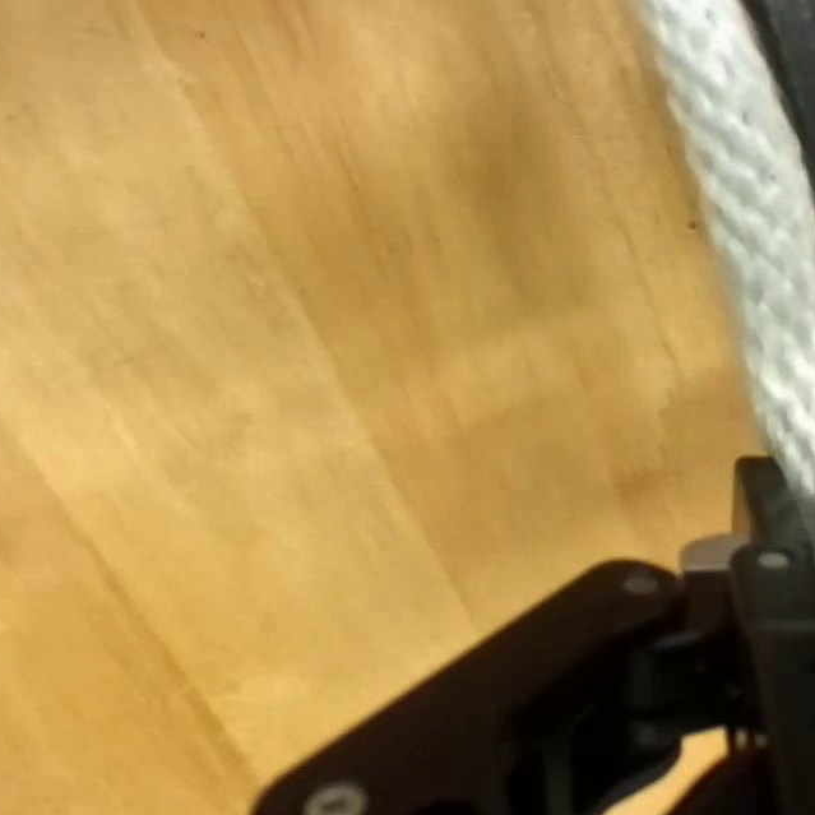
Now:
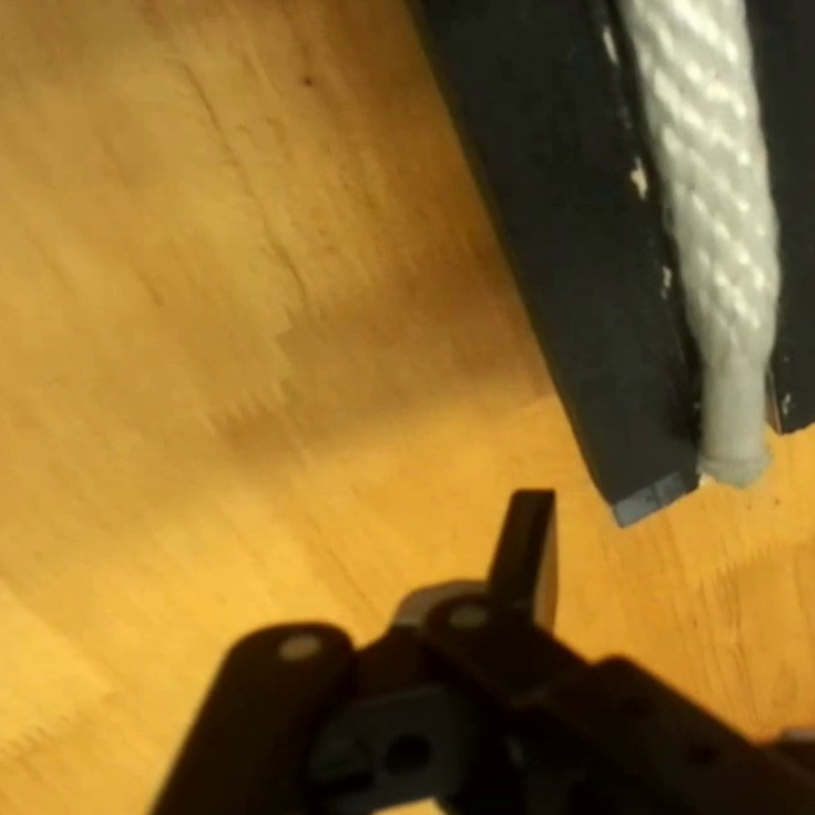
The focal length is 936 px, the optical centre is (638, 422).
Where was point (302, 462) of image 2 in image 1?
[671, 515]
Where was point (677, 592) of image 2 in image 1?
out of view
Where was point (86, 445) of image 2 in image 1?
[530, 496]
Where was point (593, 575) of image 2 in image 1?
out of view
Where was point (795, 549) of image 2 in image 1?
out of view
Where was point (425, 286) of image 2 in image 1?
hidden
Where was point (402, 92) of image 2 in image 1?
hidden
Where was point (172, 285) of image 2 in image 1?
[597, 372]
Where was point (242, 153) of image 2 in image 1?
[647, 277]
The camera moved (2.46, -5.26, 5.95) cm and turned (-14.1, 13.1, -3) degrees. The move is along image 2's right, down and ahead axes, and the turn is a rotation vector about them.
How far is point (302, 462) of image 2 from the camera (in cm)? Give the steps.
In image 1: (671, 515)
Lens distortion: small
Without the rotation = (671, 515) rotated by (14.1, -13.1, 3) degrees = (454, 278)
Parallax in y = 278 - 462 = -184 px
Pixels from centre = 278 - 422 = -144 px
Depth = (focal length * move down - pixels from centre * move ahead) / parallax = (936 * (-5.26) - (-144) * 5.95) / (-184) = (-4923.36 - (-856.8)) / (-184) = -4066.56 / (-184) = 22.1 cm
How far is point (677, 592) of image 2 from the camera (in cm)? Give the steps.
In image 1: out of view, so can't triangulate
Depth by eye ~ 31.2 cm
